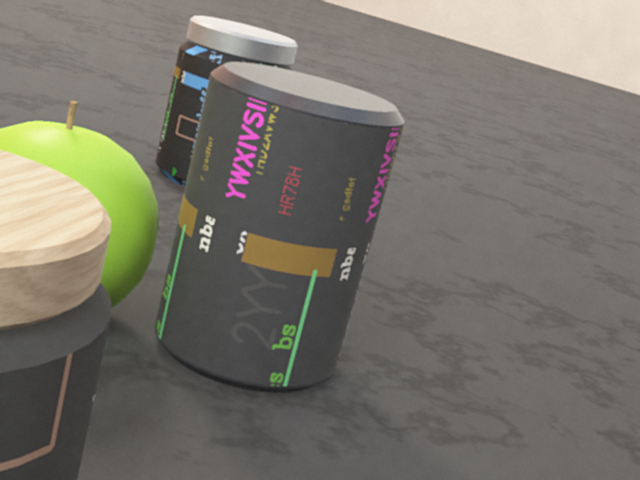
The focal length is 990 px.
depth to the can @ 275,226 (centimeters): 34.3
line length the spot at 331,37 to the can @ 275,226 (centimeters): 172.4
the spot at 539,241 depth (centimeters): 71.9
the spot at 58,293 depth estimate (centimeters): 17.8
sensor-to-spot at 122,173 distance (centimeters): 35.7
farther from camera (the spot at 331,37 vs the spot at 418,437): spot at 331,37
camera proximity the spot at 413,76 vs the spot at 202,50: spot at 202,50
